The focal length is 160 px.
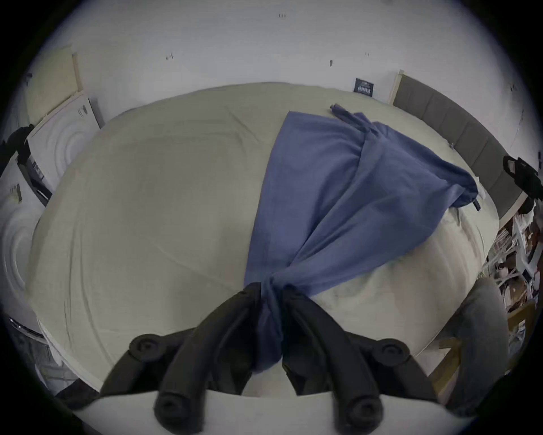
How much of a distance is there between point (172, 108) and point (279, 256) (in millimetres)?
637

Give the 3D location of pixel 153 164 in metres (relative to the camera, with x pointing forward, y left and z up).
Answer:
(0.225, 0.209, 0.095)

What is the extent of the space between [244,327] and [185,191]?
0.185 m

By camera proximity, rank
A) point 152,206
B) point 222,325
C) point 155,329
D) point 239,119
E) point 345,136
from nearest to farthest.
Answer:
point 222,325 < point 155,329 < point 152,206 < point 345,136 < point 239,119

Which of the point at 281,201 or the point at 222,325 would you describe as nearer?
the point at 222,325

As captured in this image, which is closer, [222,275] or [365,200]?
[222,275]

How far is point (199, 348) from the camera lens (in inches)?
1.77

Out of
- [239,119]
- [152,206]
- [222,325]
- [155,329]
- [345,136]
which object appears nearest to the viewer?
[222,325]

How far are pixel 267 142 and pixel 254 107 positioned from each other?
0.686 ft

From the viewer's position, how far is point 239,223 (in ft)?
0.559

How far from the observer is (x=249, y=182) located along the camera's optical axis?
0.204 metres

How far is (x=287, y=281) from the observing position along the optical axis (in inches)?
4.56

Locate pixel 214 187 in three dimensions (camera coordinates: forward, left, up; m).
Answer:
(0.198, 0.075, 0.040)

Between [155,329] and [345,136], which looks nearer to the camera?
[155,329]

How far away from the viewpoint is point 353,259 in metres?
0.140

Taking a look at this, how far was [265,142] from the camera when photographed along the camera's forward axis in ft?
0.844

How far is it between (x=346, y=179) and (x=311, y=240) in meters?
0.115

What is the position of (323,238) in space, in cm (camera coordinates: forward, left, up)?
(15.0, -5.0, -2.0)

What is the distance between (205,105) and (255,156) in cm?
36.3

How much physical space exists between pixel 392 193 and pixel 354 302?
0.543 feet

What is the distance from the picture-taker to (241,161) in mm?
227

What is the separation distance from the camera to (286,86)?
638 mm

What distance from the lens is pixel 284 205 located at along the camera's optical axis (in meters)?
0.177
